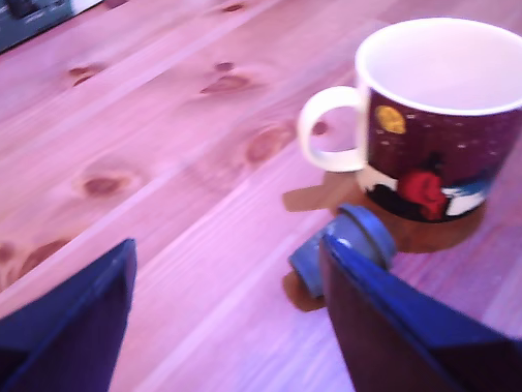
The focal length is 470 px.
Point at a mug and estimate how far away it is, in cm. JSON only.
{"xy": [443, 96], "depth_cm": 26.8}
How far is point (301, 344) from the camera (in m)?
0.212
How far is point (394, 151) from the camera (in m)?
0.228
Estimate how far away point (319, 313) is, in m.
0.222
